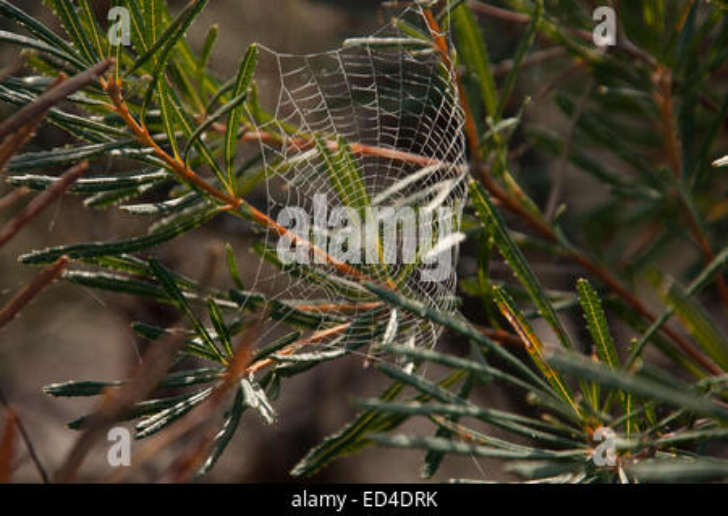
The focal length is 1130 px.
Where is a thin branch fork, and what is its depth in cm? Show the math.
Pixel: (552, 236)
Endpoints: (426, 10), (711, 372)
Span in pixels = sqrt((711 - 426)^2 + (372 - 10)^2) = 461 px
Real span: about 16.8 cm
Distance from the camera = focal length * real span / span in pixels = 1130 * 16.8 / 461 = 41.2 cm
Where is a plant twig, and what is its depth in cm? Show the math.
Pixel: (211, 190)
Endpoints: (101, 80), (363, 280)
Span in pixels = sqrt((363 - 101)^2 + (280 - 80)^2) = 330 px
Real span: about 9.7 cm
Distance from the camera = focal length * real span / span in pixels = 1130 * 9.7 / 330 = 33.2 cm
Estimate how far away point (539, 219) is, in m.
0.411
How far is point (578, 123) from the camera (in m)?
0.436
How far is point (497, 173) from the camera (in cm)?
40.0
